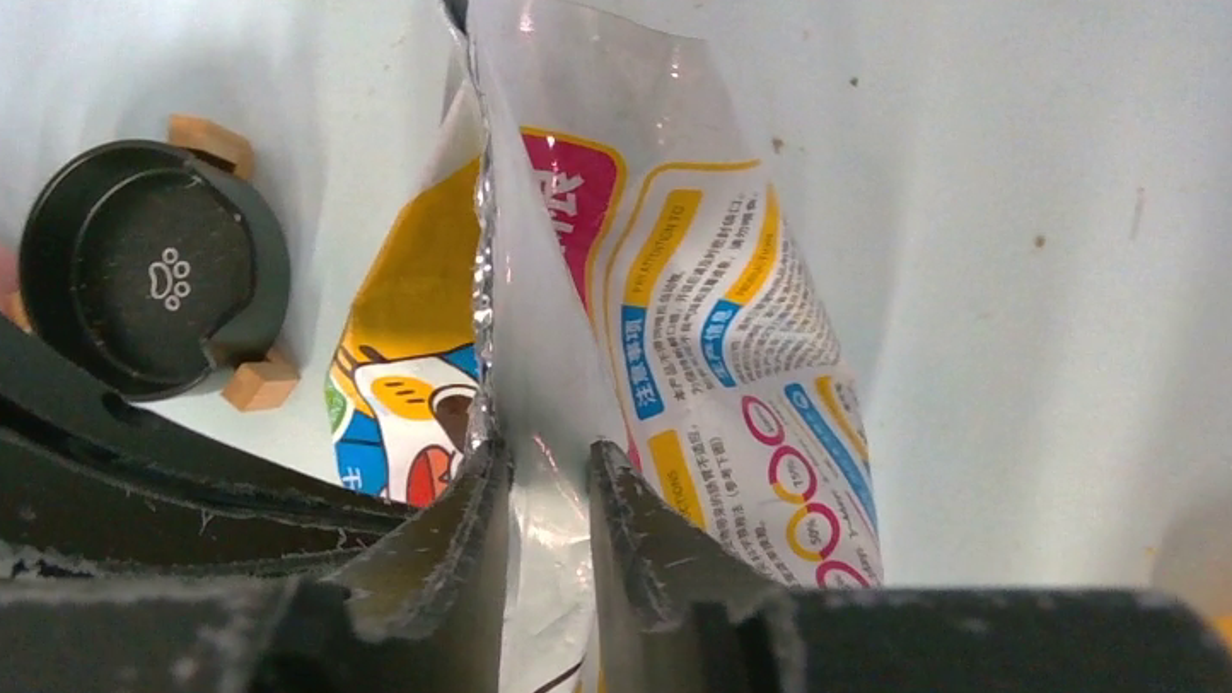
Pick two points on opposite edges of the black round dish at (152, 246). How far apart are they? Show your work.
Actual span ≈ 13.6 cm
Edges: (41, 193), (271, 346)
Span in pixels = √((271 − 41)² + (346 − 193)²) = 276 px
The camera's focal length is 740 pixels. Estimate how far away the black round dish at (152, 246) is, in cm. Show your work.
Depth = focal length × actual span / span in pixels = 740 × 13.6 / 276 = 36.5 cm
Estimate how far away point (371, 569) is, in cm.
8.5
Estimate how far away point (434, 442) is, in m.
0.23
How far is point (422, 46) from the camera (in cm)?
39.4
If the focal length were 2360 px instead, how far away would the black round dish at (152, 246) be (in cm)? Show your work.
Depth = focal length × actual span / span in pixels = 2360 × 13.6 / 276 = 116.3 cm
